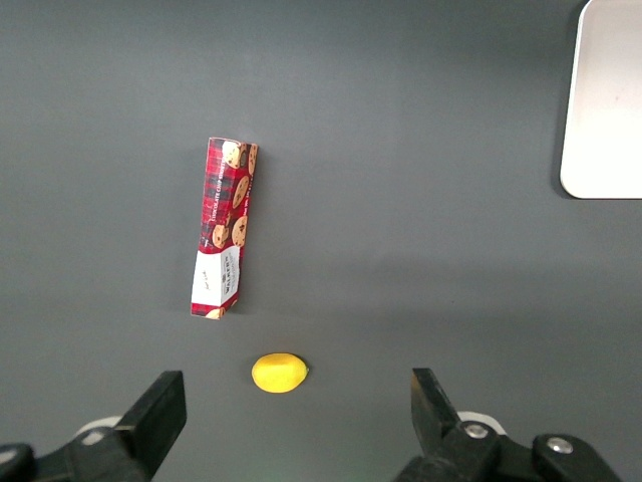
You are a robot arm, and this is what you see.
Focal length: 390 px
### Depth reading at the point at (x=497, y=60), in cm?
51.3cm

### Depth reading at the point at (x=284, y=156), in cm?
53.7cm

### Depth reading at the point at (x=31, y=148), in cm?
53.1cm

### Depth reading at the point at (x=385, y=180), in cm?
54.4cm

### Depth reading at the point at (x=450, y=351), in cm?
59.6cm

